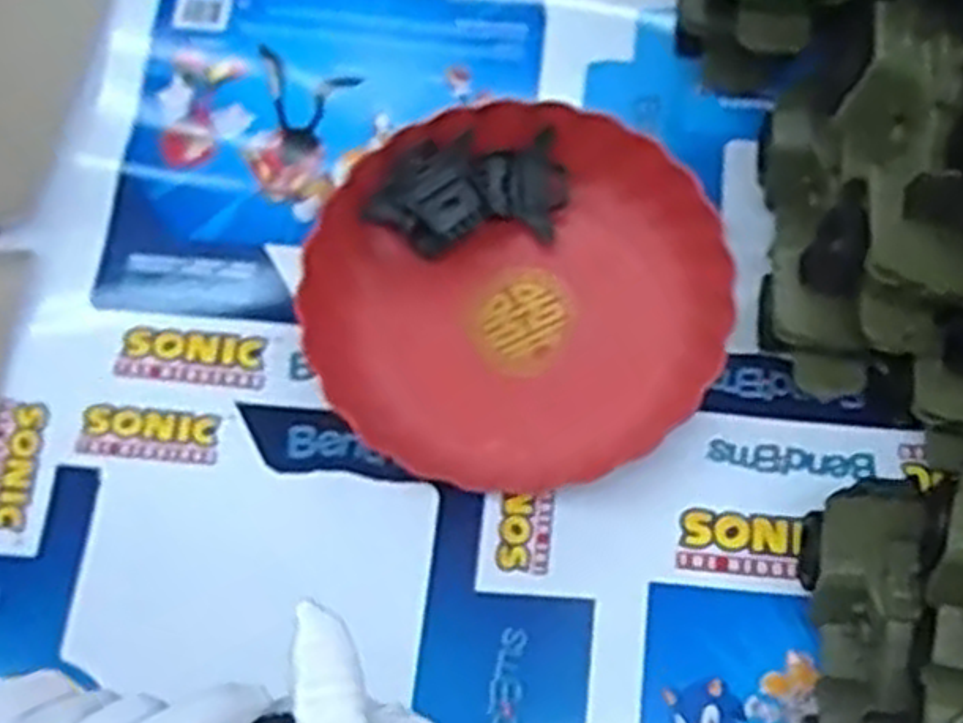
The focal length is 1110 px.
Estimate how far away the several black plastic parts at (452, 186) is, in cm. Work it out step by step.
Edges: (361, 209), (569, 183)
Actual size ≈ 12.9 cm
Apparent size = √((569 − 361)² + (209 − 183)²) = 210 px
Distance from the camera = focal length × actual size ÷ apparent size = 1110 × 12.9 ÷ 210 = 68.2 cm
